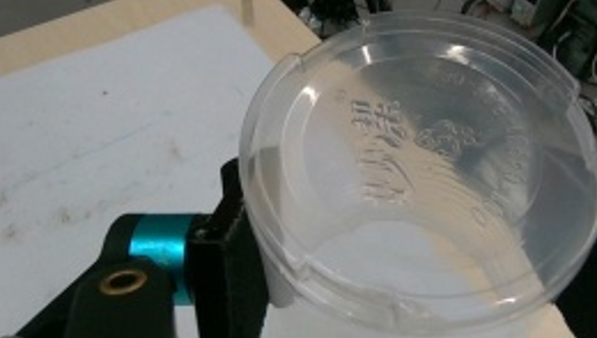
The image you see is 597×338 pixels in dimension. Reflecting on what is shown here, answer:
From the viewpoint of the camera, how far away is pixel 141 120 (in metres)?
0.465

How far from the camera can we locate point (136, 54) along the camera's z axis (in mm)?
519

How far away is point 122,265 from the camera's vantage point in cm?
7.5

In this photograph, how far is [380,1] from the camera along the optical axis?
1400mm

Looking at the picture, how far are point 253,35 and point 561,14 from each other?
112.6 cm

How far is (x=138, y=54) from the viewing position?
20.42 inches

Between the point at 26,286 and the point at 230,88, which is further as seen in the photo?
the point at 230,88

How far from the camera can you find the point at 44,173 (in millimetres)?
433

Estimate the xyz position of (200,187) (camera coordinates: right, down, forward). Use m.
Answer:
(-0.079, 0.015, 0.421)

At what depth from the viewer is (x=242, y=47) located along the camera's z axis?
1.709 ft

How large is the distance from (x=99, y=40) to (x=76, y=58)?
0.048 m

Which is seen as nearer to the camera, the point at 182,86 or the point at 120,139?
the point at 120,139

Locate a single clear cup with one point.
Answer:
(416, 233)

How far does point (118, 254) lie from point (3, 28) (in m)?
1.730

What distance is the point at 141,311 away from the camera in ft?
0.214

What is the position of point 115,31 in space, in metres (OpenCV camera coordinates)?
(-0.196, -0.150, 0.563)

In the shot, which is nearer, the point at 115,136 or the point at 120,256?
the point at 120,256

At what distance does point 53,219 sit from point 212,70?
196 millimetres
